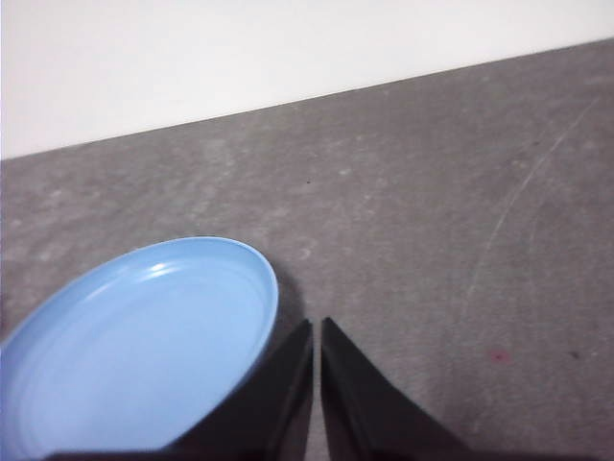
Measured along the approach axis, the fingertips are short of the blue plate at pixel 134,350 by 0.149 meters.
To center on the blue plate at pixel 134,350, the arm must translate left.
